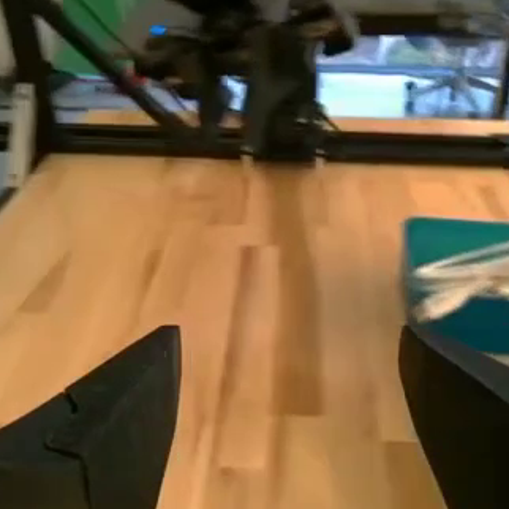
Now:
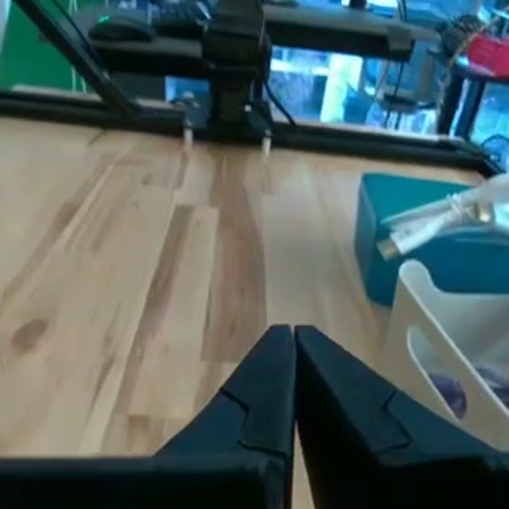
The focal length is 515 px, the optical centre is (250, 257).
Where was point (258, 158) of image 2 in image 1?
[312, 179]
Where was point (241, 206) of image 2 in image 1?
[297, 241]
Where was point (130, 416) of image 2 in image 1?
[221, 468]
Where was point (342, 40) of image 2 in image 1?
[391, 22]
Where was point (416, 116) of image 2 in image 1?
[481, 48]
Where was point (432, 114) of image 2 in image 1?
[499, 45]
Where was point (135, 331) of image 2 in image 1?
[218, 388]
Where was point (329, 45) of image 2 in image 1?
[378, 28]
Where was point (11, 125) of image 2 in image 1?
[91, 163]
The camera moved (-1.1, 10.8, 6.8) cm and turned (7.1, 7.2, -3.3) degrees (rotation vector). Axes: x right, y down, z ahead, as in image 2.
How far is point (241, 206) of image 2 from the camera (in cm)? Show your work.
In image 1: (297, 241)
Lens distortion: small
Without the rotation = (297, 241) rotated by (-7.1, -7.2, 3.3) degrees = (231, 306)
Shift in y = 306 - 206 = 100 px
Pixels from centre = 306 - 257 = 49 px
Depth = (focal length * move down - pixels from centre * move ahead) / shift = (515 * 10.8 - 49 * 6.8) / 100 = (5562 - 333.2) / 100 = 5228.8 / 100 = 52.3 cm
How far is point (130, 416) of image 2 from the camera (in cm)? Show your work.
In image 1: (221, 468)
Lens distortion: small
Without the rotation = (221, 468) rotated by (-7.1, -7.2, 3.3) degrees = (136, 547)
Shift in y = 547 - 416 = 131 px
Pixels from centre = 547 - 257 = 290 px
Depth = (focal length * move down - pixels from centre * move ahead) / shift = (515 * 10.8 - 290 * 6.8) / 131 = (5562 - 1972) / 131 = 3590 / 131 = 27.4 cm
